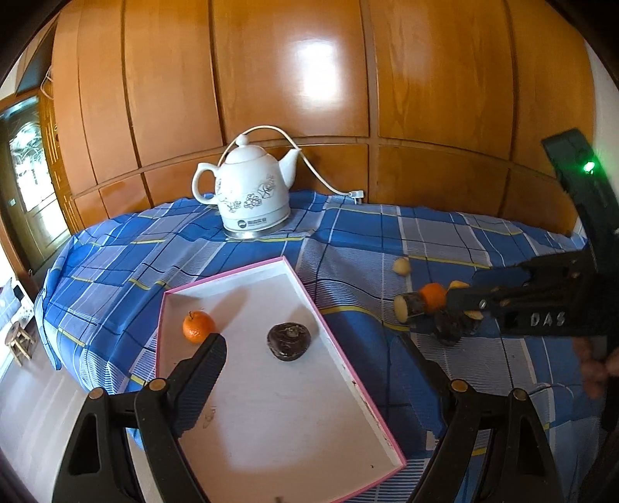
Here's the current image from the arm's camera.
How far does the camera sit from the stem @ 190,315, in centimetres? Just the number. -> 24.8
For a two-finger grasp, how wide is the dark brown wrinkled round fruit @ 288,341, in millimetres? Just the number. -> 44
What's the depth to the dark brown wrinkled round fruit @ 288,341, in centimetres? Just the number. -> 23.0
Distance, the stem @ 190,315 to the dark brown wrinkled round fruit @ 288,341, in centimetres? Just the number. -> 11.9
